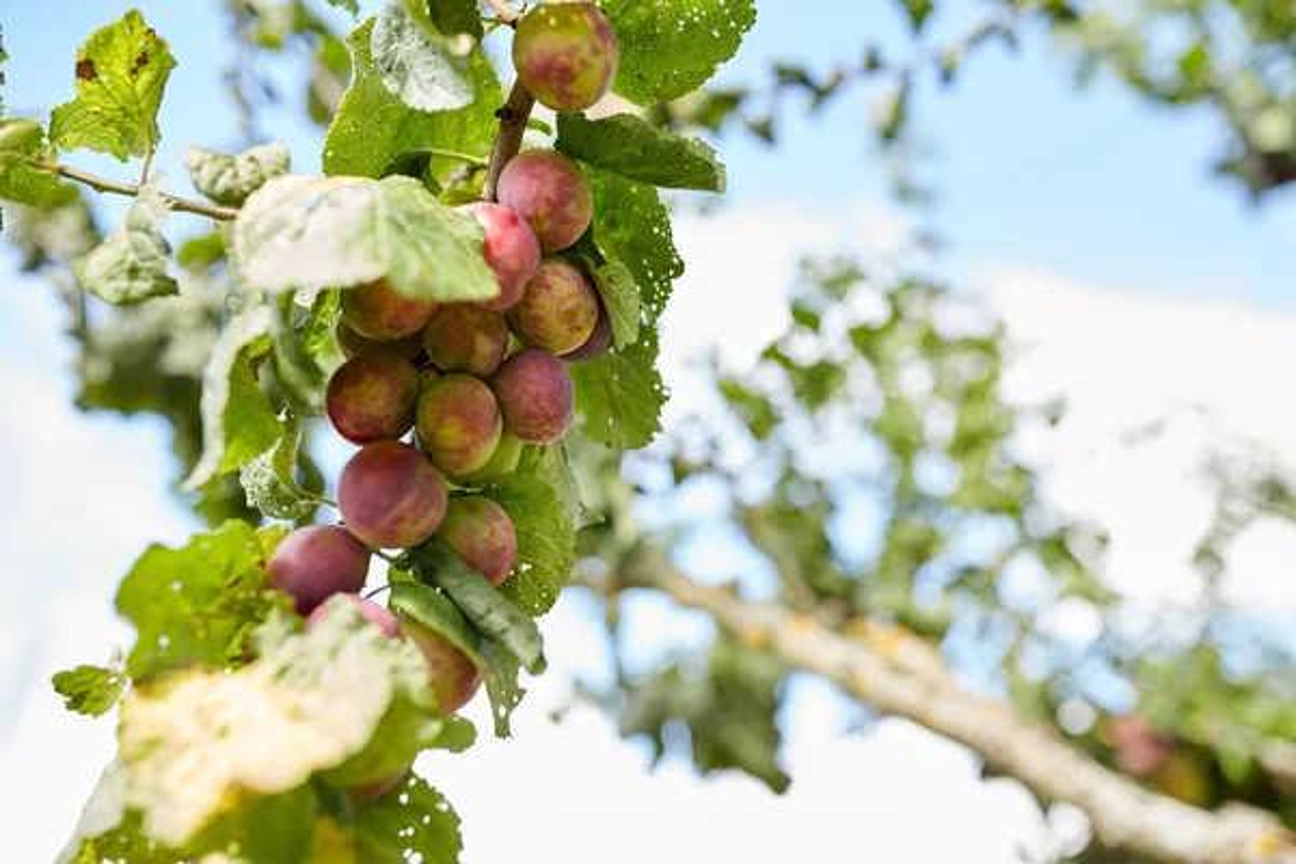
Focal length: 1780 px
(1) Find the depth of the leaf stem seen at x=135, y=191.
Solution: 0.586m
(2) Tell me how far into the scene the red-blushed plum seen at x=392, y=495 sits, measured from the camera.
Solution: 0.541m
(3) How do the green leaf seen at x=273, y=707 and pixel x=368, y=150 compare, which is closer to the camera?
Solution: The green leaf seen at x=273, y=707
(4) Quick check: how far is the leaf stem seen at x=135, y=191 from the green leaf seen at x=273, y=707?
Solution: 0.198m
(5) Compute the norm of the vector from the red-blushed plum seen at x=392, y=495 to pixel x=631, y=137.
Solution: 0.145m
